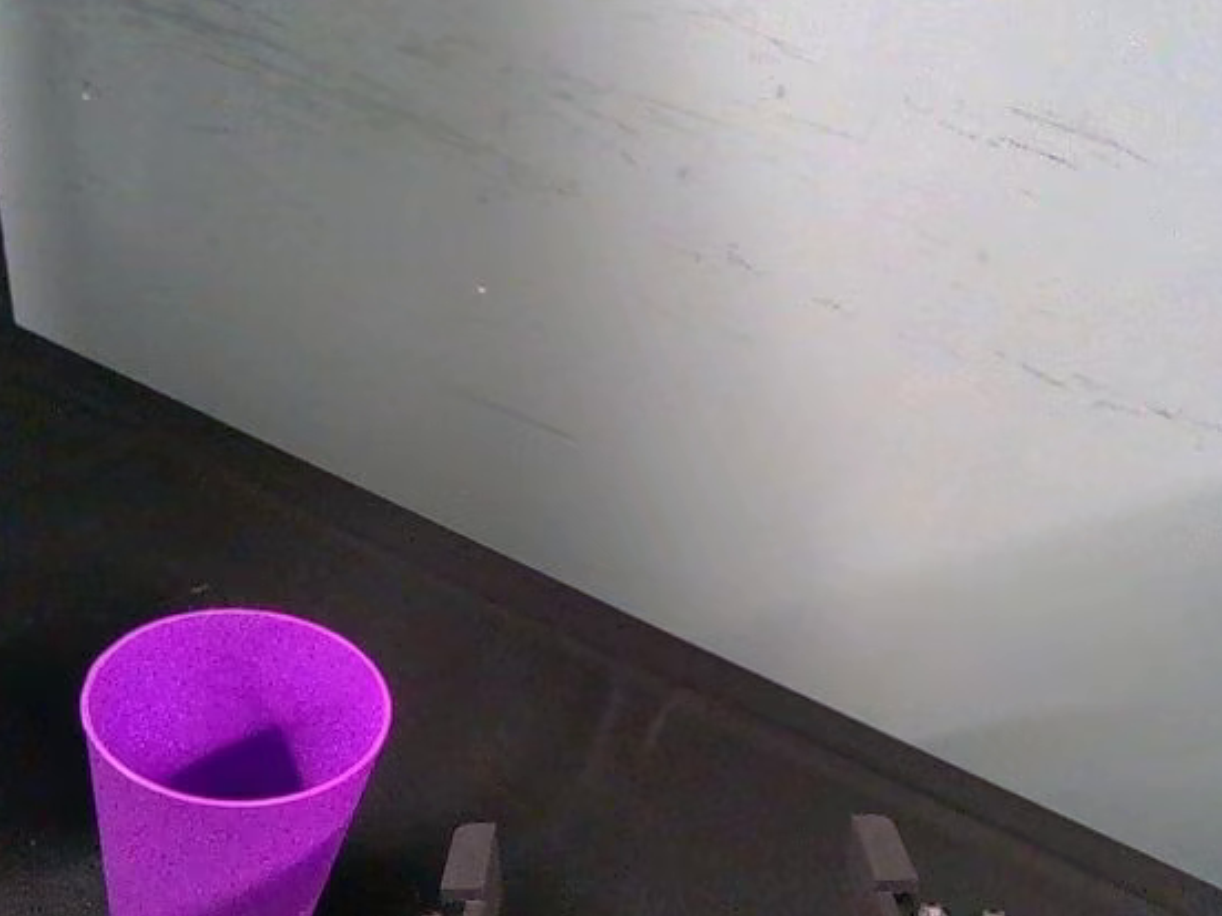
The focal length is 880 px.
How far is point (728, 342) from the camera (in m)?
0.673
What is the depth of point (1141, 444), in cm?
60.6
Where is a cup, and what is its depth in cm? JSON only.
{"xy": [238, 724], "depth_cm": 22.9}
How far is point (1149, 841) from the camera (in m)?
0.718
